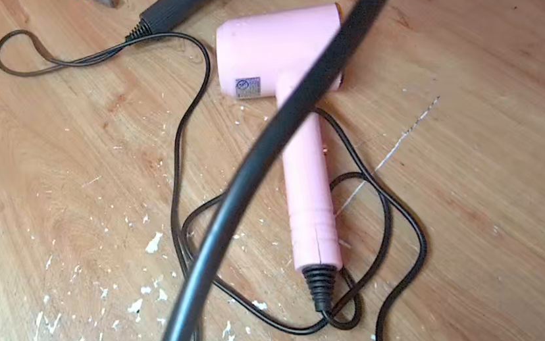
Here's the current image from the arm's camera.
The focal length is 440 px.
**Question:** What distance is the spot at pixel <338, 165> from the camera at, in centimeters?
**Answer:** 42.6 cm

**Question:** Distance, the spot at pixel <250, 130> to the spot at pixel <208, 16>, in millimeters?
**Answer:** 167 mm

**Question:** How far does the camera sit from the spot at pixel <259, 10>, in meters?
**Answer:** 0.530 m

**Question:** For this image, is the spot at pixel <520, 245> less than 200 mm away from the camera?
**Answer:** No

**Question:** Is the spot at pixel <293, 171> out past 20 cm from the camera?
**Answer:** Yes

